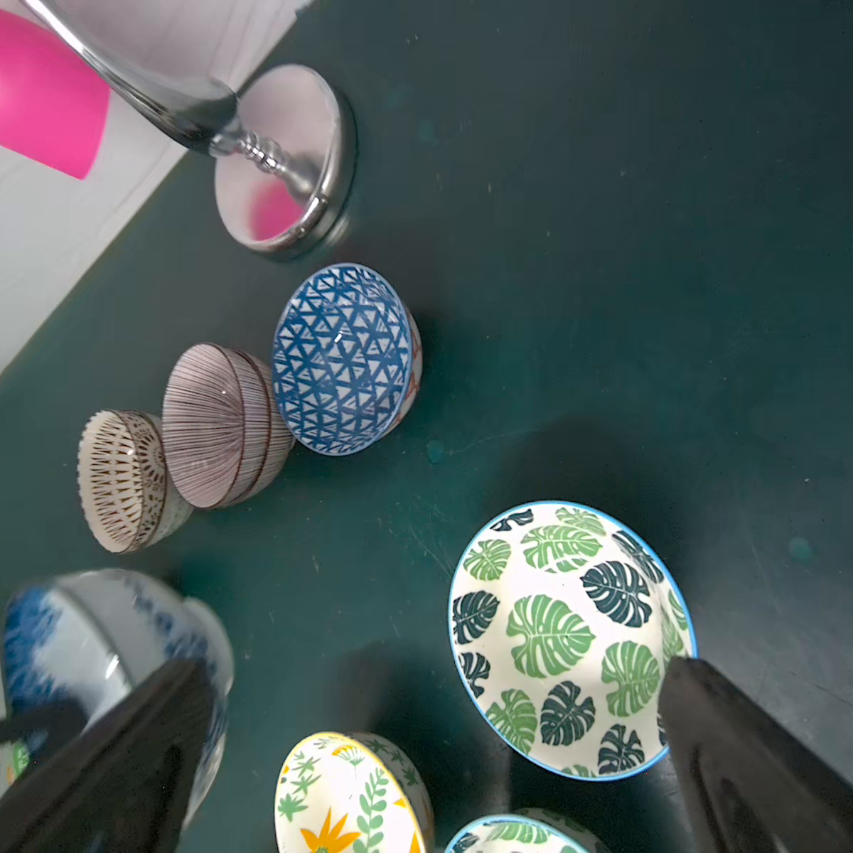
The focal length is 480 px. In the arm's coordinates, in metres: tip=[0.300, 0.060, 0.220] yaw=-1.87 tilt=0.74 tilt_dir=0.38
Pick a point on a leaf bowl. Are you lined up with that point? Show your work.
Leaf bowl: at (561, 635)
Where the gripper would land if lowered straight down: (593, 550)
Gap right in the picture ≈ -0.021 m
Gap up in the picture ≈ -0.048 m
Picture right, in the arm's axes = (cos(yaw), sin(yaw)) = (cos(-1.87), sin(-1.87)) = (-0.295, -0.956)
Picture up, in the arm's axes = (-sin(yaw), cos(yaw)) = (0.956, -0.295)
Move = gap right × picture right + gap up × picture up = -0.021 × (-0.295, -0.956) + (-0.048) × (0.956, -0.295) = (-0.040, 0.034) m
New position = tip + move = (0.300, 0.060) + (-0.040, 0.034) = (0.260, 0.094) m
Length of the move = √((-0.040)² + 0.034²) = 0.052 m
Lined up (within 0.02 m)? 0.052 ≥ 0.02, so no
